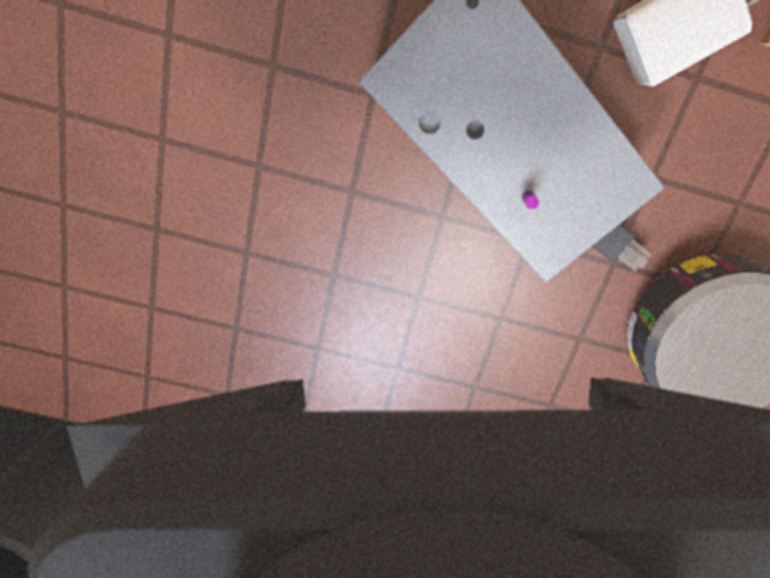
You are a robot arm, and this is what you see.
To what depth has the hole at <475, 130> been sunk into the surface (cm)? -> Around 0.7 centimetres
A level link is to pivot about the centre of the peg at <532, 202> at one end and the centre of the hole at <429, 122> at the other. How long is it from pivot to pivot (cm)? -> Around 5.2 centimetres
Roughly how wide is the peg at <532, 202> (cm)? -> Around 0.6 centimetres
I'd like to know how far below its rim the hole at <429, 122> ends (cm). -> Around 0.4 centimetres
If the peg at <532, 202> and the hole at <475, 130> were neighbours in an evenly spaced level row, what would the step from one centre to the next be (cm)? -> Around 3.6 centimetres
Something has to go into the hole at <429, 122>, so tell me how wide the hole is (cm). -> Around 0.9 centimetres
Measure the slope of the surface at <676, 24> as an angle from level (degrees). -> Around 0 deg
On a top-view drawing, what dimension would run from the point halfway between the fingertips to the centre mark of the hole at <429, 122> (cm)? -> Around 5.9 centimetres
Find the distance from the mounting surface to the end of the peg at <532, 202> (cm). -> Around 1.1 centimetres
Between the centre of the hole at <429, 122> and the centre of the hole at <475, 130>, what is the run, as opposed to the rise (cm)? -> Around 1.9 centimetres
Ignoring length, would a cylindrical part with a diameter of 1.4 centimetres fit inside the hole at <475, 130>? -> No
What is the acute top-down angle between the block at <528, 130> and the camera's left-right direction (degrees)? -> Around 44 deg
